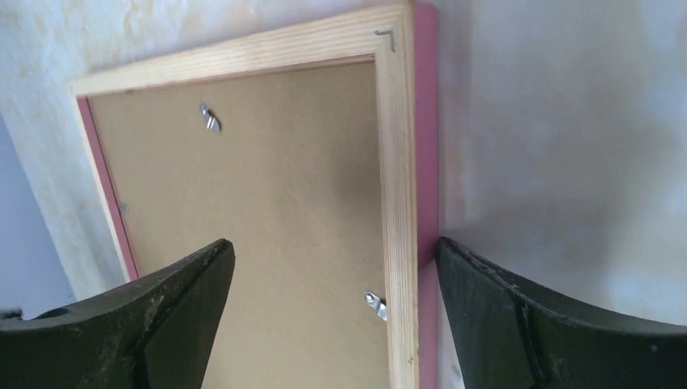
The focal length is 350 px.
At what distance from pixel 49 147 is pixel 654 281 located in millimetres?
617

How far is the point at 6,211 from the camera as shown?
60.9cm

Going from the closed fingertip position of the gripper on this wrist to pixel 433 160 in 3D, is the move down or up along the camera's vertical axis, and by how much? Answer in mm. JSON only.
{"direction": "up", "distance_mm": 35}

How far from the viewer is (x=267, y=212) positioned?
20.8cm

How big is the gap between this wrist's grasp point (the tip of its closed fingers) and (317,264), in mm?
48

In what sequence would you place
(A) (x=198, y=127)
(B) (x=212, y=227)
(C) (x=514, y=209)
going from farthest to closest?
(B) (x=212, y=227) → (A) (x=198, y=127) → (C) (x=514, y=209)

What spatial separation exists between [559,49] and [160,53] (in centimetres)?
23.9

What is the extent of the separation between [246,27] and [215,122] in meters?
0.060

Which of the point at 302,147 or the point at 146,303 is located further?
the point at 302,147

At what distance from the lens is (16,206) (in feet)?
2.025

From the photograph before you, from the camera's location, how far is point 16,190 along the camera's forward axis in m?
0.618

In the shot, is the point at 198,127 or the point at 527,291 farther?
the point at 198,127

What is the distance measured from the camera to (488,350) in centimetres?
9.7

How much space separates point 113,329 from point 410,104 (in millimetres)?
105

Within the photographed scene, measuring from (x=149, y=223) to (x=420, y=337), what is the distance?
0.897 feet

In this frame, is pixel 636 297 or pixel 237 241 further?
pixel 237 241

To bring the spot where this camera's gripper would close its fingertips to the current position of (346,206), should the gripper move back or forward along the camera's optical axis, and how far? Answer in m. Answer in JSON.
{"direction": "forward", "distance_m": 0.019}

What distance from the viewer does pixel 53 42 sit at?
1.147ft

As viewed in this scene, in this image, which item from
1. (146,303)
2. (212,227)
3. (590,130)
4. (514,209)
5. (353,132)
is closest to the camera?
(146,303)

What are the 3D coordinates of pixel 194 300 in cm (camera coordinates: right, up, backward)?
(-4.6, -3.2, -10.6)

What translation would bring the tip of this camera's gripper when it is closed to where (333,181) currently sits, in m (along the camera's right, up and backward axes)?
(-0.001, 0.028, -0.019)

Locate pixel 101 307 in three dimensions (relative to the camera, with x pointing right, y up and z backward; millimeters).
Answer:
(-53, -24, -76)

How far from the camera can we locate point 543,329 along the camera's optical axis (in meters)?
0.071

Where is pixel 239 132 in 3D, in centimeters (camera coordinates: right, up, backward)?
(-6.1, 3.7, -20.3)

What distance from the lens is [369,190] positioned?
157 mm

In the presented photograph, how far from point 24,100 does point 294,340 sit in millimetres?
520

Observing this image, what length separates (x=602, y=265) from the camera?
0.378ft
